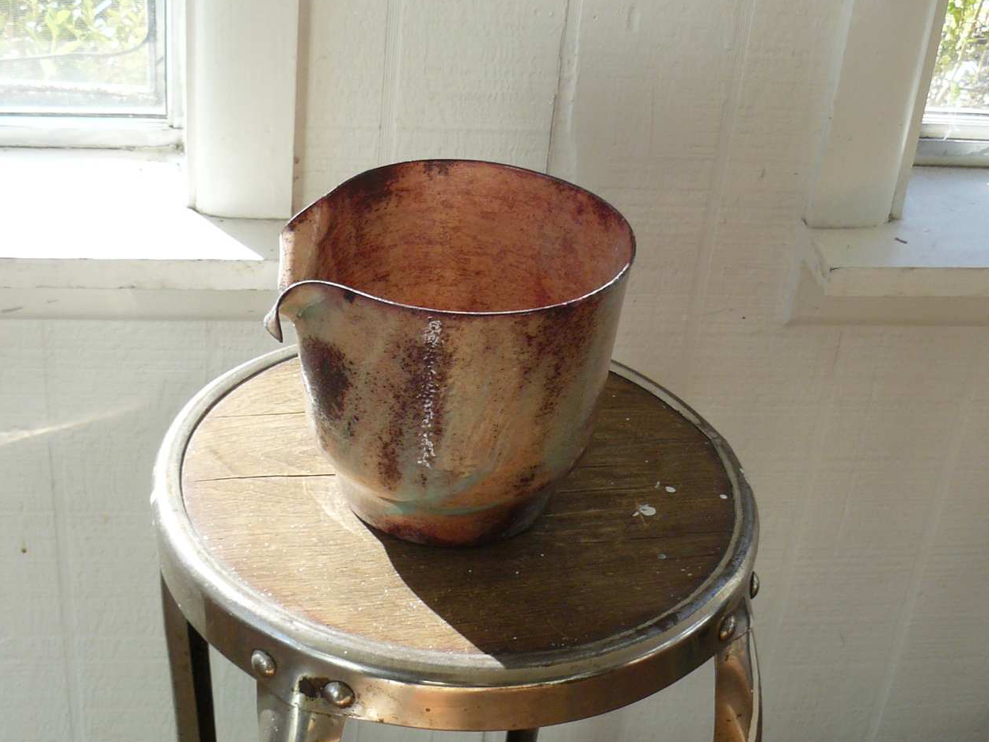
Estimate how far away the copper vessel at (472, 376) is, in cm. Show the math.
Endpoints: (450, 160), (450, 544)
Real size ≈ 18.4 cm
Size in pixels = 544 − 160 = 384 px
Focal length ≈ 1680 px
Distance = focal length × real size ÷ size in pixels = 1680 × 18.4 ÷ 384 = 80.5 cm
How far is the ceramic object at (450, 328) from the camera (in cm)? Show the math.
Endpoints: (450, 158), (450, 544)
Real size ≈ 18.5 cm
Size in pixels = 544 − 158 = 386 px
Distance = focal length × real size ÷ size in pixels = 1680 × 18.5 ÷ 386 = 80.5 cm
